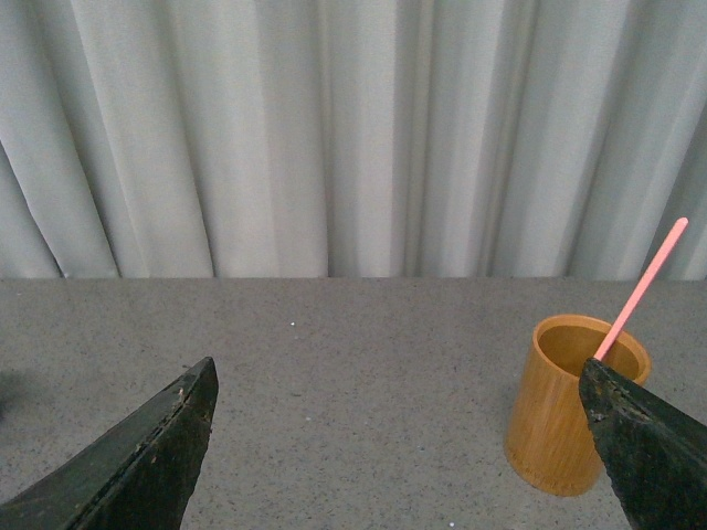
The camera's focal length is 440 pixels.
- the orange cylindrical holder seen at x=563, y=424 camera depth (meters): 0.32
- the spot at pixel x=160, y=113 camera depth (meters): 0.53
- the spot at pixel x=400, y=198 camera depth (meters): 0.61
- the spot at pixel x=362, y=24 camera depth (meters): 0.50
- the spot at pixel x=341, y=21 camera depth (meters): 0.51
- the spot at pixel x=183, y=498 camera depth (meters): 0.09
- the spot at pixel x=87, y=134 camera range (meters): 0.57
